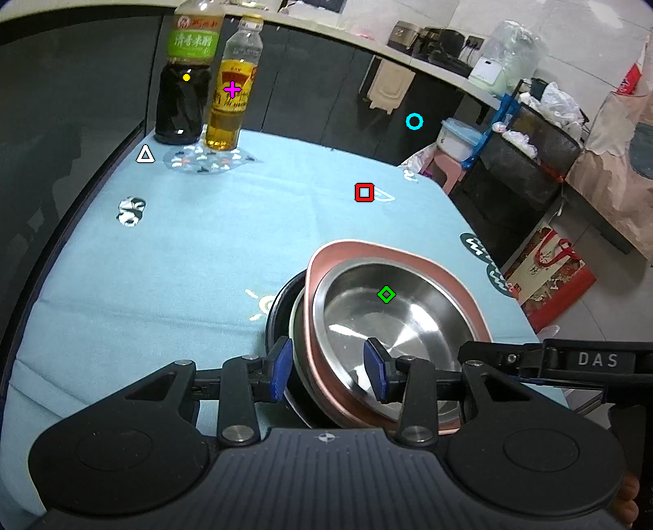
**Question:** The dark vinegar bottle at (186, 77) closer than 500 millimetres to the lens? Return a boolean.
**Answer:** true

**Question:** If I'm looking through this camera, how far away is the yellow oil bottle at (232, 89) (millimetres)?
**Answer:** approximately 351 millimetres

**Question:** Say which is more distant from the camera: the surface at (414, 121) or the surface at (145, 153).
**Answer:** the surface at (414, 121)

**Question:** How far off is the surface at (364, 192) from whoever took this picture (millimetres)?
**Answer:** approximately 464 millimetres

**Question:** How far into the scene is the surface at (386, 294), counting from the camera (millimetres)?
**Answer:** approximately 207 millimetres

